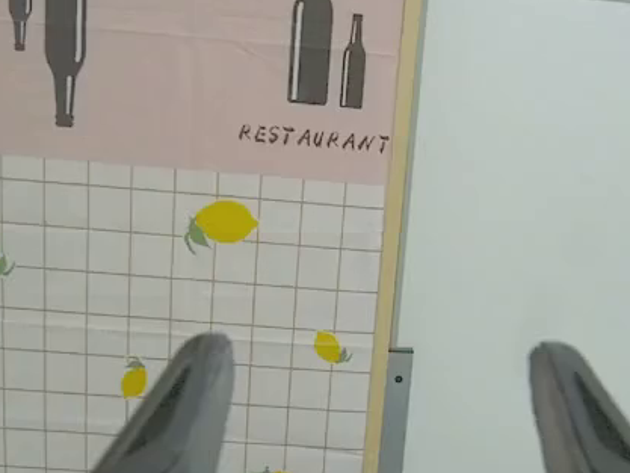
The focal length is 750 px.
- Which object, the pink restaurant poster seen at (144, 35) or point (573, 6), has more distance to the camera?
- Point (573, 6).
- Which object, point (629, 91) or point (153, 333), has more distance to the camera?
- Point (629, 91).
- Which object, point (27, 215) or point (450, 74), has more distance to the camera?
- Point (450, 74).
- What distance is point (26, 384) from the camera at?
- Roughly 895 mm.
